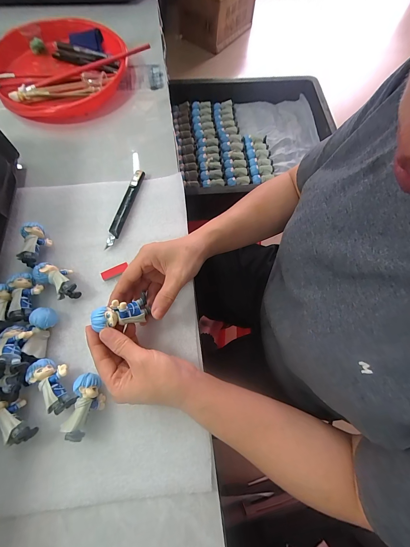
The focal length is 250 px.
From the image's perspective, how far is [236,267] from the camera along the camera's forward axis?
1.796 ft

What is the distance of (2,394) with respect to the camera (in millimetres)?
272

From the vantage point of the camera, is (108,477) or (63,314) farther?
(63,314)

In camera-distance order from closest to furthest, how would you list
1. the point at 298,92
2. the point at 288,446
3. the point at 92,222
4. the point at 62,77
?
the point at 288,446, the point at 92,222, the point at 62,77, the point at 298,92

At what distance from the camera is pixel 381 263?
7.46 inches

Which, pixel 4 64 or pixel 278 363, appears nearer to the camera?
pixel 278 363

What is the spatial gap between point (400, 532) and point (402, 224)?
231mm

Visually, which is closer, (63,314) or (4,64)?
(63,314)

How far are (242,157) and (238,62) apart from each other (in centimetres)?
213.4

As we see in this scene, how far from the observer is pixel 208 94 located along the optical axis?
2.494ft

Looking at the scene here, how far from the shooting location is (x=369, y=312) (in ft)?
0.647

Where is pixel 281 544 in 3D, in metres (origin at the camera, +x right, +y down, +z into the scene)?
(0.172, 0.613, 0.572)

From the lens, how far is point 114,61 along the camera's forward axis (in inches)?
18.98

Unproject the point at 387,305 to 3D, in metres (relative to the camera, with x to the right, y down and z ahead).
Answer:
(0.135, 0.023, 0.187)

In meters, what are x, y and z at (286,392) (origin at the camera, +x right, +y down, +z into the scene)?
(0.135, 0.198, 0.420)

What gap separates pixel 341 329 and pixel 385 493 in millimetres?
128

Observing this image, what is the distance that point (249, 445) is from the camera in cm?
24.4

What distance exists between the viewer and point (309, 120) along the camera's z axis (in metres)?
0.765

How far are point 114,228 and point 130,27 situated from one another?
2.188 feet

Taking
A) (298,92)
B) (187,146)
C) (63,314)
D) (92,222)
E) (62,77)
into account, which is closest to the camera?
(63,314)

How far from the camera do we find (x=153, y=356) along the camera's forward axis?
0.252 m

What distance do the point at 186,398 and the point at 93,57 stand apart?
2.089 feet

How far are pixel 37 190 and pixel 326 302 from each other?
43.3 centimetres
